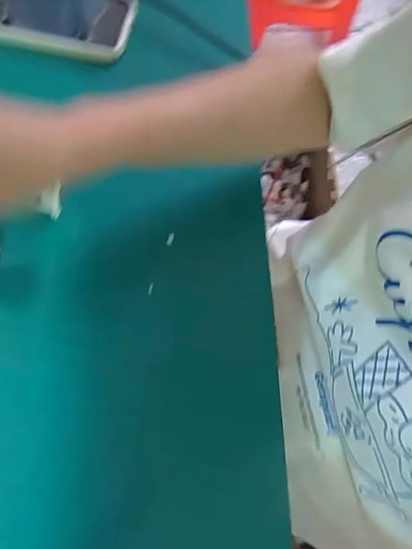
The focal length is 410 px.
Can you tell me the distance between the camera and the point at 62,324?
0.37 metres

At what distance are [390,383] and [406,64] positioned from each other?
18.8 centimetres

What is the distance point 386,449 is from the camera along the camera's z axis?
257mm

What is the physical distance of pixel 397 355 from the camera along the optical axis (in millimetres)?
256

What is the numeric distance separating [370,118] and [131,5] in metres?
0.29

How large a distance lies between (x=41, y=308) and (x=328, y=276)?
245 mm

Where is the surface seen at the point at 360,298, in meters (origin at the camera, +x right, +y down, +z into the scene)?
(0.105, 0.018, 0.286)

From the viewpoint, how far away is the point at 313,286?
32.0 centimetres

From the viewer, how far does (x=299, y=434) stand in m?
0.35

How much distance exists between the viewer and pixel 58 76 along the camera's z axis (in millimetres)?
438

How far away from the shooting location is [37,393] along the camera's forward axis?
0.37m

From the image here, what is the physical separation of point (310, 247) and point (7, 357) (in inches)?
11.08

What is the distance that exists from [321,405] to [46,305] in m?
0.26

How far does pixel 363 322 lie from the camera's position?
281 mm

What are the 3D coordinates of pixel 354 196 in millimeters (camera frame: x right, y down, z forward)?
(102, -53, 292)

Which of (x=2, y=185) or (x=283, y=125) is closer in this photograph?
(x=2, y=185)

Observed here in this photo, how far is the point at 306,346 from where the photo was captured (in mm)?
359

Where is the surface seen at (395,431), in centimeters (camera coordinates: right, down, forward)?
(11.3, 9.5, 24.5)

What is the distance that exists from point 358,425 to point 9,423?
0.30 meters

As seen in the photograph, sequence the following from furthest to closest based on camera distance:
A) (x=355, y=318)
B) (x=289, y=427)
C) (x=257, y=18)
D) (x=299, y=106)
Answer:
1. (x=257, y=18)
2. (x=289, y=427)
3. (x=299, y=106)
4. (x=355, y=318)

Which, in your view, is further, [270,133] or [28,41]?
[28,41]

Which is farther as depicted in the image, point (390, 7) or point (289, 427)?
point (390, 7)

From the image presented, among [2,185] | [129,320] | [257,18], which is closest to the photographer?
[2,185]
